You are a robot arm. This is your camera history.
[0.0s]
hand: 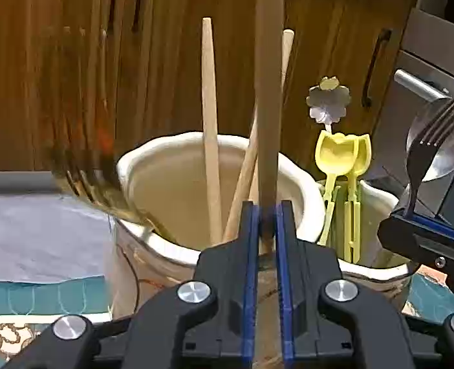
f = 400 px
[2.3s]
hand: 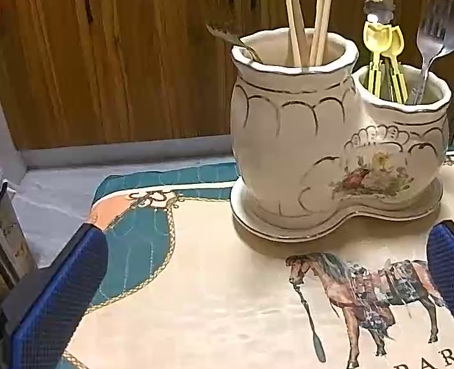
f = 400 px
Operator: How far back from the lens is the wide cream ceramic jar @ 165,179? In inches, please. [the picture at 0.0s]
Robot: 7.0 inches
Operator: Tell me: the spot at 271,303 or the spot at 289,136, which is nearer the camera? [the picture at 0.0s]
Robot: The spot at 271,303
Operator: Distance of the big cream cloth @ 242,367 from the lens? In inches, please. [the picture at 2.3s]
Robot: 9.3 inches
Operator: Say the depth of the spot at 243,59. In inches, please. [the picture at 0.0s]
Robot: 41.7 inches
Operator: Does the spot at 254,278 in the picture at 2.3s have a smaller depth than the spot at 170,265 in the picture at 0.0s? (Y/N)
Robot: N
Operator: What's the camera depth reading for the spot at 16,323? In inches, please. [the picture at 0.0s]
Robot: 9.3 inches
